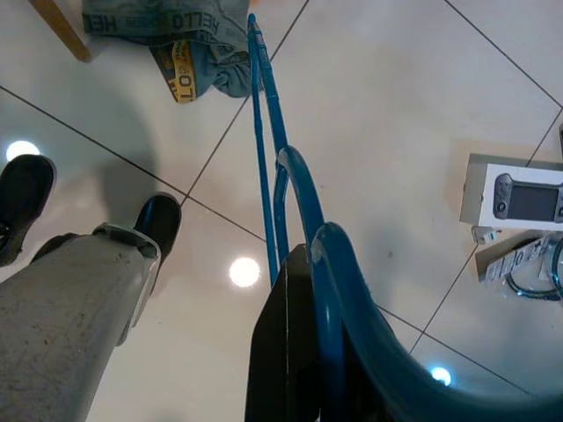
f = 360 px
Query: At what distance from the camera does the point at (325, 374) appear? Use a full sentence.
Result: In this image, the depth of the point at (325, 374) is roughly 6.5 cm.
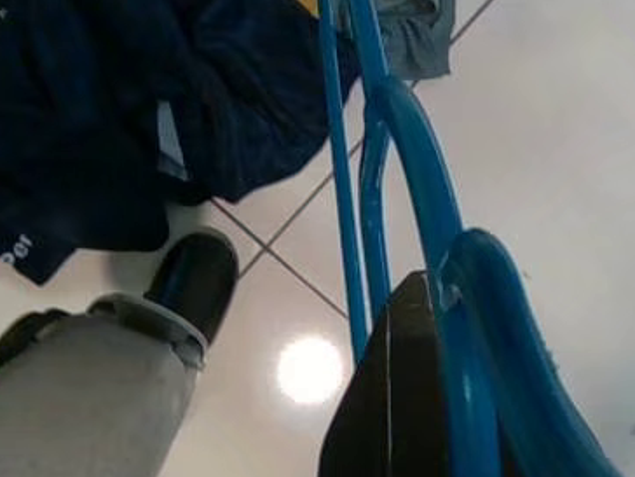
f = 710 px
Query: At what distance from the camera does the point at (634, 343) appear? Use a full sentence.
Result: In this image, the depth of the point at (634, 343) is roughly 70.3 cm.
